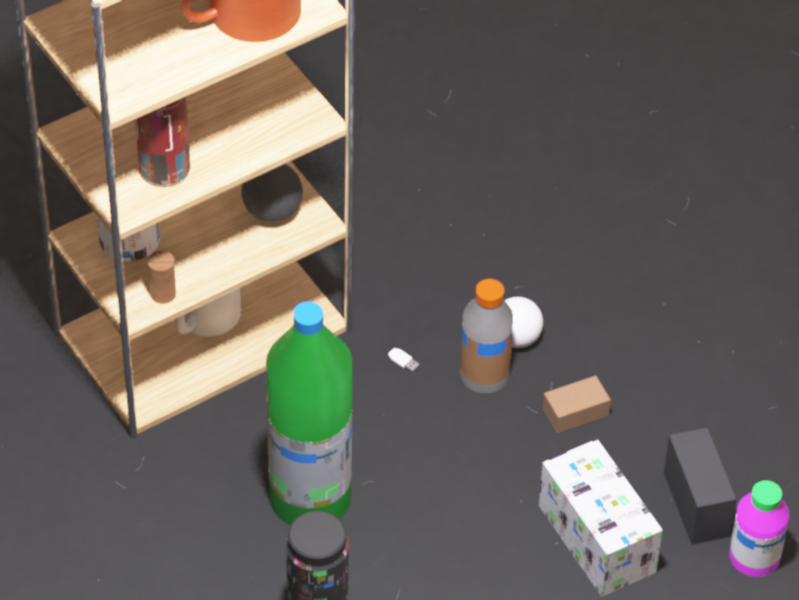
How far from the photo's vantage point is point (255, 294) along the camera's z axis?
332.4 centimetres

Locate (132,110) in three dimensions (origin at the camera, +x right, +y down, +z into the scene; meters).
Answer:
(-0.259, -0.183, 2.835)

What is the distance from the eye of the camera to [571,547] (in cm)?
310.6

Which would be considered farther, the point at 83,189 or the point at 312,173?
the point at 312,173

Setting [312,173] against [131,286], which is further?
[312,173]

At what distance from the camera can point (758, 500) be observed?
302.3 centimetres

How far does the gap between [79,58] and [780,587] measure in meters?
0.923

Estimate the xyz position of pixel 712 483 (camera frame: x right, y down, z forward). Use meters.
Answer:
(0.331, 0.194, 3.090)

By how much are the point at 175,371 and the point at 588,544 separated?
51.8 centimetres

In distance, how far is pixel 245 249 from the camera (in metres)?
3.153

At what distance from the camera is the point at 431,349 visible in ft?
10.789

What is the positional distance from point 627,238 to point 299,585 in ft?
2.180

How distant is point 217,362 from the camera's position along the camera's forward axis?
3260mm

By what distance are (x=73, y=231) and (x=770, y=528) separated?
2.660ft

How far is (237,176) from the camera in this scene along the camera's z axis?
300.1 cm

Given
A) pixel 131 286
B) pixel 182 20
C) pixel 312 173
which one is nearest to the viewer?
pixel 182 20

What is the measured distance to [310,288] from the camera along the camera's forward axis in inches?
131.14
